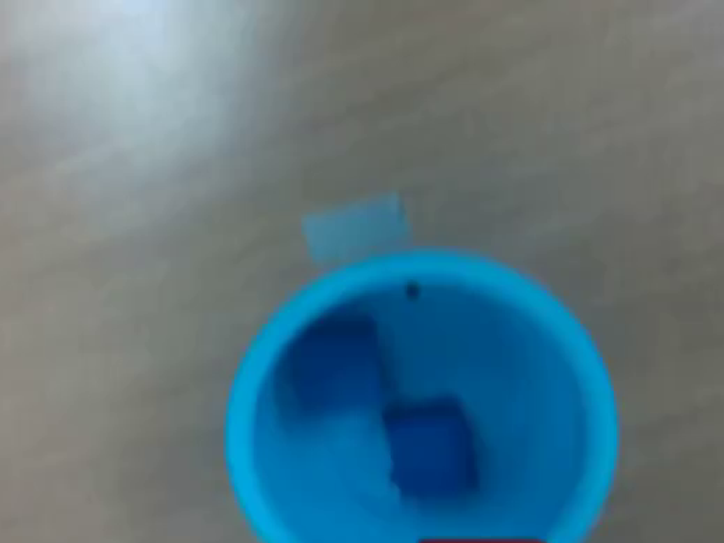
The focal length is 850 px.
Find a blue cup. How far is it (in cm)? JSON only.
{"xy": [470, 334], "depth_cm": 27.7}
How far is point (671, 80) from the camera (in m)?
0.27
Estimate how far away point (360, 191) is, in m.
0.28
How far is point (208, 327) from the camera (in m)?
0.29
